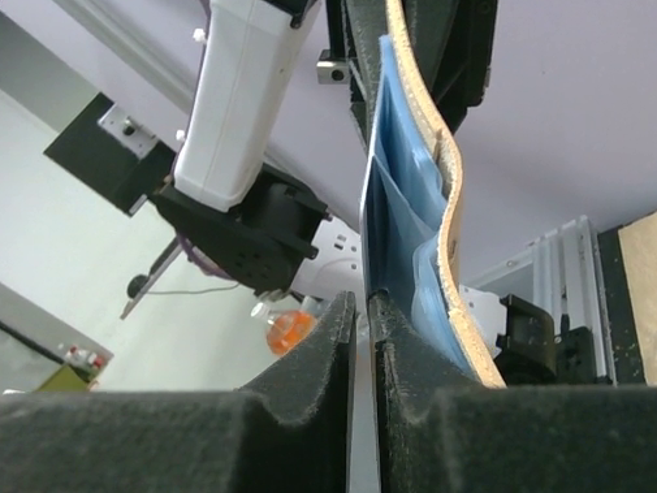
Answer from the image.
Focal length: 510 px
Depth difference? pixel <165, 168> vs. pixel <250, 219>. I need it in meters. Return JSON.
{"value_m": 0.773}
Distance from pixel <250, 219> to pixel <72, 385>, in meters? Return JSON.
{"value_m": 2.482}
how far pixel <552, 146> from pixel <414, 139>
I need it in meters. Return JSON.
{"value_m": 0.599}
distance from camera to pixel <134, 42>, in meters? Return JSON.
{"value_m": 0.703}
Please tell me whether pixel <552, 146> or pixel <414, 139> is farther from the camera. Return JSON.
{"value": "pixel <552, 146>"}
How far away does pixel <72, 385> sit from the point where this was shot, in meters? Return JSON.
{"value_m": 2.523}
Camera distance of pixel <57, 113>, in meters? Return JSON.
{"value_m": 2.942}
How far is it from pixel <165, 168> over to pixel <57, 113>, in meters? Return JSON.
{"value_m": 2.145}
